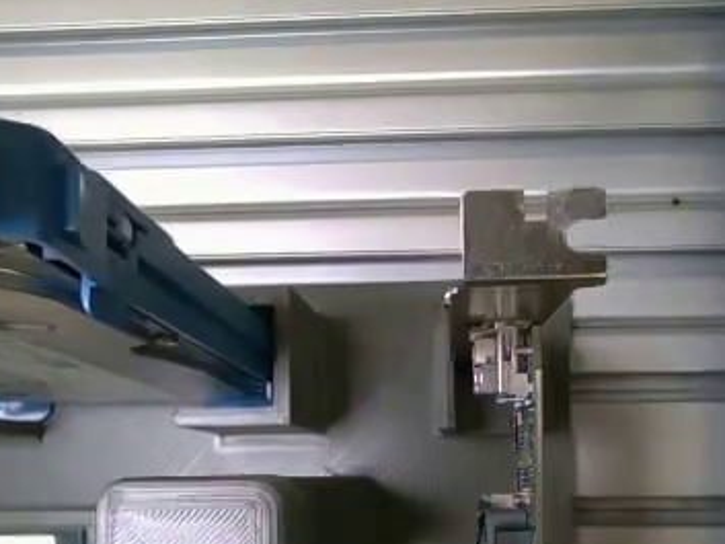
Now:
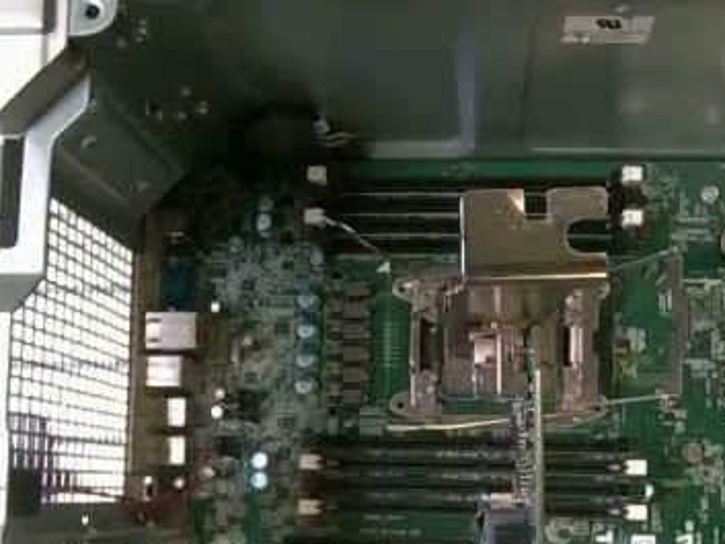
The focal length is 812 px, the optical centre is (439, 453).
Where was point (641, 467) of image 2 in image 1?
out of view
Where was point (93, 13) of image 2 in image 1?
out of view
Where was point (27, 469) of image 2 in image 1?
out of view
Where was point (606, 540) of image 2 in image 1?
out of view
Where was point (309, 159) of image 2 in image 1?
out of view
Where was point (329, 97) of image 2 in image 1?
out of view
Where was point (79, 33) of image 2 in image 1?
out of view
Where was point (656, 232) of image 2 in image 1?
out of view
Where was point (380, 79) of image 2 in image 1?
out of view
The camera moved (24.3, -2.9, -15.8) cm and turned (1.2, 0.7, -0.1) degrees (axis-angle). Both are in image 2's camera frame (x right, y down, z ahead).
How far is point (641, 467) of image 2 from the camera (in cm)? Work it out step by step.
In image 1: out of view, so can't triangulate
Estimated depth ≈ 36.2 cm
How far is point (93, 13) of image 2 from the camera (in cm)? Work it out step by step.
In image 1: out of view, so can't triangulate
Estimated depth ≈ 25.1 cm
